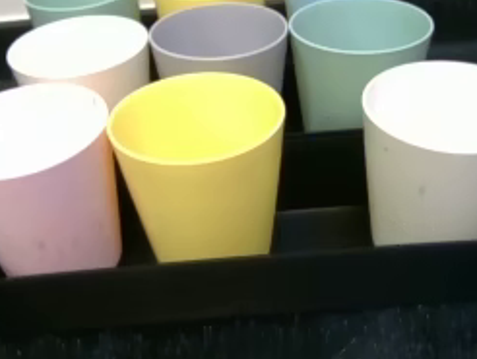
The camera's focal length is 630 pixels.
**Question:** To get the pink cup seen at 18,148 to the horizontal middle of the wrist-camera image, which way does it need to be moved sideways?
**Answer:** right

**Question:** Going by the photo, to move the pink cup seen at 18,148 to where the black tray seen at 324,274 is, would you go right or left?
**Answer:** right

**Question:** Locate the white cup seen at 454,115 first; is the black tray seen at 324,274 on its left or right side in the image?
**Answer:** left

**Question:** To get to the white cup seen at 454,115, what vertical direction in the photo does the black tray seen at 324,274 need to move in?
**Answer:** up

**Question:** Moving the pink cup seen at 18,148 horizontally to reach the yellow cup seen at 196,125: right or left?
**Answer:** right

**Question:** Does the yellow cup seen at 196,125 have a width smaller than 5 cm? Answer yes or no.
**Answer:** no

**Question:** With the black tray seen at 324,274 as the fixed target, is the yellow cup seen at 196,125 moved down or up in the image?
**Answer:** down

